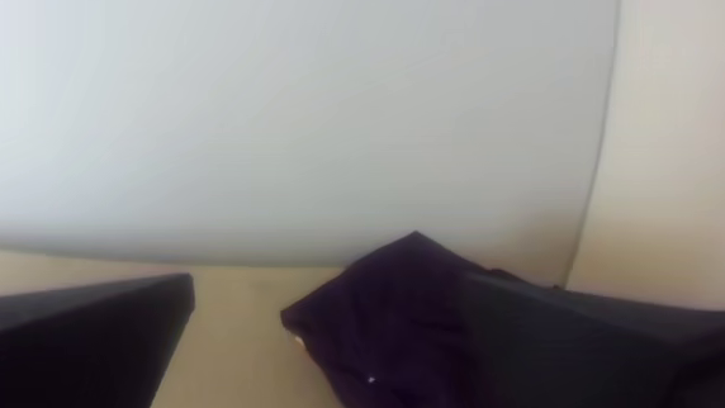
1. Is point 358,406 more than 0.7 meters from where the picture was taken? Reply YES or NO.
NO.
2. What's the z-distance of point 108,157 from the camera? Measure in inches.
25.6 inches.
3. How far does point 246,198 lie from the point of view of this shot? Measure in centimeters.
70.9 centimeters.
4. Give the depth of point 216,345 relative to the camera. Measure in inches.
16.4 inches.
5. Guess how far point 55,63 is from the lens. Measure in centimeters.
56.3 centimeters.
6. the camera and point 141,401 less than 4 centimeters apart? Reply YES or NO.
NO.
